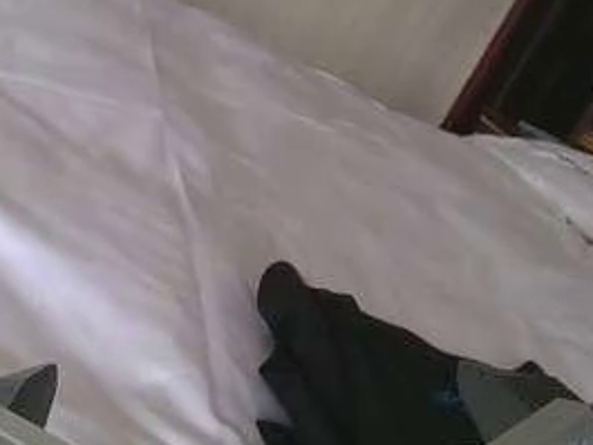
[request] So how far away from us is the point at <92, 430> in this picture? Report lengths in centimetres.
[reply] Close to 39.4 centimetres.
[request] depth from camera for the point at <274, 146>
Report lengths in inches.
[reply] It's 37.8 inches away.
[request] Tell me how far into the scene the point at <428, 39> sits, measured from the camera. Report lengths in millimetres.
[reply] It's roughly 3856 millimetres from the lens.
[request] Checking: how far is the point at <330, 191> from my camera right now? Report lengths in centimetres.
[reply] The point at <330, 191> sits about 91.9 centimetres away.
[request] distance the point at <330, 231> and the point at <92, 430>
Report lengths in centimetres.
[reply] 43.2 centimetres
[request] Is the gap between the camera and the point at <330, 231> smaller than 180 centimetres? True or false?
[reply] true
